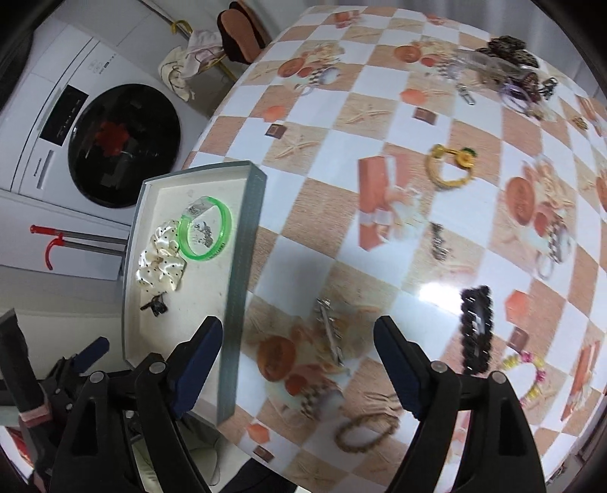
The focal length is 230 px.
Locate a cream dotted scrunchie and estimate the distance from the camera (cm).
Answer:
(159, 260), 26.4 cm

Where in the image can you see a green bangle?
[207, 233]

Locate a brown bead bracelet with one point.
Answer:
[366,429]

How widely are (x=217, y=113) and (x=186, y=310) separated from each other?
0.298 m

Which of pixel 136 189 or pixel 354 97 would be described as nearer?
pixel 354 97

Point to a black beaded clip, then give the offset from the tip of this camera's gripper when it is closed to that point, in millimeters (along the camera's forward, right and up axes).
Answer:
[476, 330], offset (19, 151, -24)

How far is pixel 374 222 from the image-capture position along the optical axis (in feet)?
0.663

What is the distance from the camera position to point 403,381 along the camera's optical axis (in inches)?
2.63

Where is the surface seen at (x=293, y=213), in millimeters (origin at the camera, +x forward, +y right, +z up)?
(233, -4, 46)

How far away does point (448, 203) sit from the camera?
17.7cm

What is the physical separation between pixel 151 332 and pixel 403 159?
0.398 meters

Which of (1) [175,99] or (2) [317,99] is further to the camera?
(1) [175,99]

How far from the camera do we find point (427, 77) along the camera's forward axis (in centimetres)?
19.2

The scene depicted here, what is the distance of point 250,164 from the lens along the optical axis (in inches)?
8.59

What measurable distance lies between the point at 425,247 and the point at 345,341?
0.109m

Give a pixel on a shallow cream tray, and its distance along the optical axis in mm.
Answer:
(243, 266), 228 mm

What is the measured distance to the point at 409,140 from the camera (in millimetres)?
197

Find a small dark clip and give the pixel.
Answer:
[154,304]

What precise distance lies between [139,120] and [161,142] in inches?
5.93

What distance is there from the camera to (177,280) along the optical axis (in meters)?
0.262

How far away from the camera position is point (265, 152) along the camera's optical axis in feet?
0.841

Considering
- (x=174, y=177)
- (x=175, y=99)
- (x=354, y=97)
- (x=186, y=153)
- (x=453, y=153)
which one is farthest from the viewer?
(x=186, y=153)

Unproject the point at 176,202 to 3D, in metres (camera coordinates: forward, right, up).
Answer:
(0.297, -0.173, 0.081)
